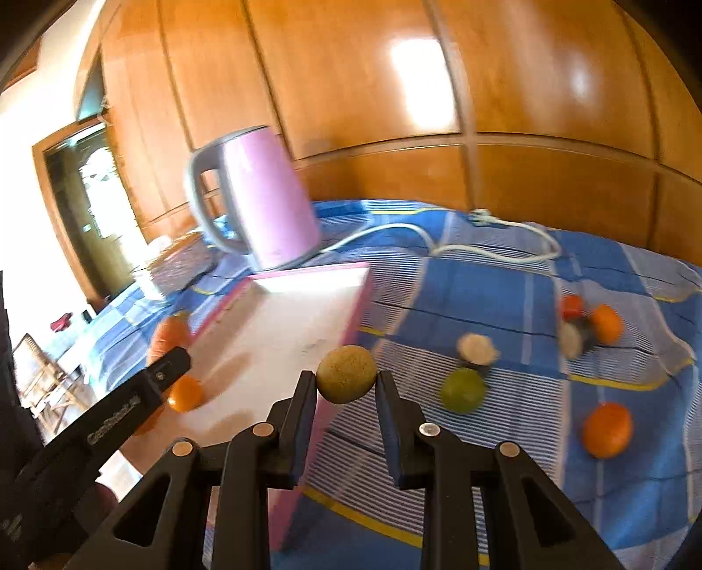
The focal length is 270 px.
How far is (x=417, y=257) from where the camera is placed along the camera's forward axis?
330mm

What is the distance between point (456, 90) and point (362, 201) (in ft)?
0.945

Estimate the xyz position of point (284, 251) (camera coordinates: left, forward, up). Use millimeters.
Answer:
(95, 413, 86)

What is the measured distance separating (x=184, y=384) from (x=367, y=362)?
0.201 meters

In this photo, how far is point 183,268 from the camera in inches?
20.01

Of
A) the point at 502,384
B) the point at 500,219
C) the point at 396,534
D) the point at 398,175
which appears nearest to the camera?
the point at 396,534

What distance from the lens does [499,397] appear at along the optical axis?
173mm

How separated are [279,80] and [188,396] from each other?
0.615 metres

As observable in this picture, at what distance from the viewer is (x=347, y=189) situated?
1.742 feet

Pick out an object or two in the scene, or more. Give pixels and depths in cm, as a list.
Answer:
- blue plaid cloth (504,285): 26.7 cm
- small tan-green round fruit (346,373): 11.2 cm

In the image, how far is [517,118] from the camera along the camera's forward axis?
11.21 inches

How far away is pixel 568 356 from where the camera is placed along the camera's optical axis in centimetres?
17.4

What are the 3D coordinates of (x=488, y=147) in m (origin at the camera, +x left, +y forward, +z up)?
(-0.239, 0.348, 0.264)

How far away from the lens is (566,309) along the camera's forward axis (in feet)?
0.662

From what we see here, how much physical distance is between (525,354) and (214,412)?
0.286m

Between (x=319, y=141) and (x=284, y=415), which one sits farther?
(x=319, y=141)

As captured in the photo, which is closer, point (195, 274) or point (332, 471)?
point (332, 471)

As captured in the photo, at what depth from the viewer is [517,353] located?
201 millimetres
